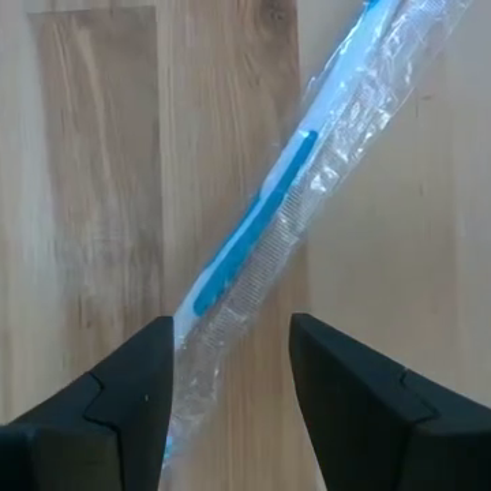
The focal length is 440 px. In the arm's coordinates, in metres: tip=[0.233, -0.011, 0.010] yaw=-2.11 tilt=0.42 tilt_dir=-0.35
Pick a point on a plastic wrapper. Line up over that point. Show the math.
Plastic wrapper: pixel (362, 87)
Where the gripper would land: (236, 317)
Offset right in the image ≈ 0.039 m
Offset up in the image ≈ 0.070 m
Image right, in the arm's axes = (cos(yaw), sin(yaw)) = (cos(-2.11), sin(-2.11)) = (-0.513, -0.858)
Image up, in the arm's axes = (-sin(yaw), cos(yaw)) = (0.858, -0.513)
Move = offset right * image right + offset up * image up = 0.039 * (-0.513, -0.858) + 0.070 * (0.858, -0.513) = (0.040, -0.069) m
Goal = tip + move = (0.233, -0.011) + (0.040, -0.069) = (0.273, -0.080) m
Length of the move = sqrt(0.040^2 + (-0.069)^2) = 0.080 m
Lined up already (within 0.02 m)? 0.080 >= 0.02, so no
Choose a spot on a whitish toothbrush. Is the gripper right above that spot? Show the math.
Whitish toothbrush: pixel (216, 278)
Where the gripper would land: (236, 317)
Offset right in the image ≈ -0.006 m
Offset up in the image ≈ 0.012 m
Image right, in the arm's axes = (cos(yaw), sin(yaw)) = (cos(-2.11), sin(-2.11)) = (-0.513, -0.858)
Image up, in the arm's axes = (-sin(yaw), cos(yaw)) = (0.858, -0.513)
Move = offset right * image right + offset up * image up = -0.006 * (-0.513, -0.858) + 0.012 * (0.858, -0.513) = (0.013, -0.001) m
Goal = tip + move = (0.233, -0.011) + (0.013, -0.001) = (0.246, -0.012) m
Length of the move = sqrt(0.013^2 + (-0.001)^2) = 0.013 m
Lined up (within 0.02 m)? 0.013 < 0.02, so yes
